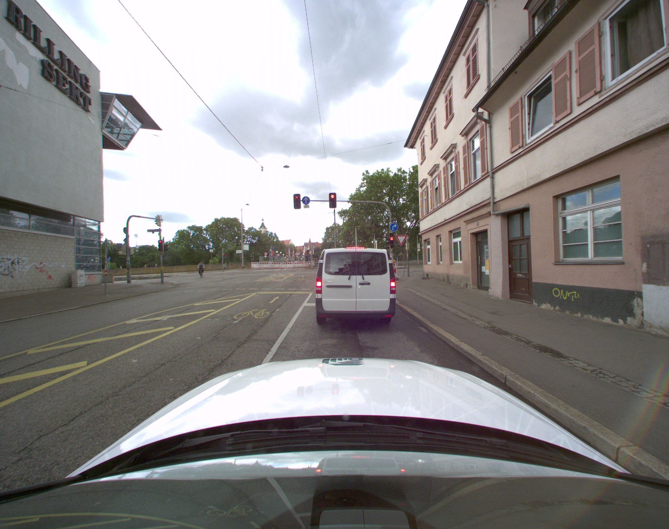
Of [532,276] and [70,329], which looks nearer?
[70,329]

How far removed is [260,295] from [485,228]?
9842 millimetres

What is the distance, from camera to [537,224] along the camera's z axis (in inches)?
290

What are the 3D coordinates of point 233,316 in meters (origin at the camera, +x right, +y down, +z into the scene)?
(-2.99, 1.50, 7.07)

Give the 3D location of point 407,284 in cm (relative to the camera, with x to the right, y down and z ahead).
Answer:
(402, 122, 1471)

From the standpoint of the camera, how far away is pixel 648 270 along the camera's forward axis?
4.78m

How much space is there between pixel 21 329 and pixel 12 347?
229cm

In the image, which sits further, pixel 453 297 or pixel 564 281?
pixel 453 297

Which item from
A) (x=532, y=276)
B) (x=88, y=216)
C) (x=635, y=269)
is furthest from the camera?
(x=88, y=216)

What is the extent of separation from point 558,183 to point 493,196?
2.64 m

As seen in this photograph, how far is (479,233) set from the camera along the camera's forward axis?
11355 millimetres

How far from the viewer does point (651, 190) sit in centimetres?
468

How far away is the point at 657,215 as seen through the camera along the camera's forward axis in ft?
15.0

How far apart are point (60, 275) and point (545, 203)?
25124 mm

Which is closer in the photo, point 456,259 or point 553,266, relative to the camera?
point 553,266

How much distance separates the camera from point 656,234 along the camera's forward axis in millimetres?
4616

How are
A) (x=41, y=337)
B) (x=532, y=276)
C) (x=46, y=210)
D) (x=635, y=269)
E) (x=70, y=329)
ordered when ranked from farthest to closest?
(x=46, y=210), (x=532, y=276), (x=70, y=329), (x=41, y=337), (x=635, y=269)

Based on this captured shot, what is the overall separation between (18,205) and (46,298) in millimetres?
5857

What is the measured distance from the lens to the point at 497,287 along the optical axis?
927 cm

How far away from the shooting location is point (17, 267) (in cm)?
1319

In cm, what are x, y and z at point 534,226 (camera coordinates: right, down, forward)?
(583, -108, 748)

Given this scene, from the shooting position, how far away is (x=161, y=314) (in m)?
7.54

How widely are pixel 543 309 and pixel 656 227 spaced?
3.05 m
